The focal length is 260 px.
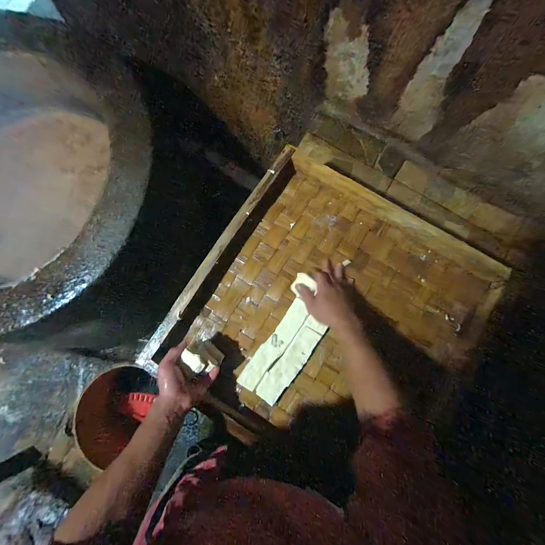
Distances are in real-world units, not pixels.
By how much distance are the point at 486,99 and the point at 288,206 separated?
0.543 metres

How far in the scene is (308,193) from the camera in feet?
2.090

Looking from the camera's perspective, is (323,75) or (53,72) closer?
(323,75)

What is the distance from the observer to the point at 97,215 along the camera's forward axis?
0.740 meters

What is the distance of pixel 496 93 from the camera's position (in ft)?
1.973

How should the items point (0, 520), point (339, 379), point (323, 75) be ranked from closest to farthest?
point (339, 379) < point (323, 75) < point (0, 520)

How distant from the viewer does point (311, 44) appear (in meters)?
0.702

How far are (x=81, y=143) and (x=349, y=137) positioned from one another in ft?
3.523

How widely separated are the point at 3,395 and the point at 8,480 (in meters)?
0.393

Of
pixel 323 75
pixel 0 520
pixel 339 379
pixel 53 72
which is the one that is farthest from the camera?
pixel 0 520

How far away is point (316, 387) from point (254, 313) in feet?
0.704

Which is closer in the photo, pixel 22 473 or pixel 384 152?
pixel 384 152

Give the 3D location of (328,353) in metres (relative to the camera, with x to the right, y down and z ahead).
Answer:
(0.125, 0.180, 0.569)

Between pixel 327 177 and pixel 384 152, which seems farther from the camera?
pixel 384 152

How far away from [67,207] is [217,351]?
0.998 meters

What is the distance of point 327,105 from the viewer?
0.788m

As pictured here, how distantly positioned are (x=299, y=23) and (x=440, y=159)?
1.770 feet

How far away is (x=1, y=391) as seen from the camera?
1.259 meters

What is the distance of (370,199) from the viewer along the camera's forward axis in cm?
61.2

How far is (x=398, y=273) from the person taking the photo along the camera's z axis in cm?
60.7

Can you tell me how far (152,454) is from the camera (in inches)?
16.24

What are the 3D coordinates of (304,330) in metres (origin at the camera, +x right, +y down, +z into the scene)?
(0.071, 0.127, 0.560)

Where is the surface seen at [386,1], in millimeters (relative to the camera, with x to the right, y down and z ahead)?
(257, -609, 572)
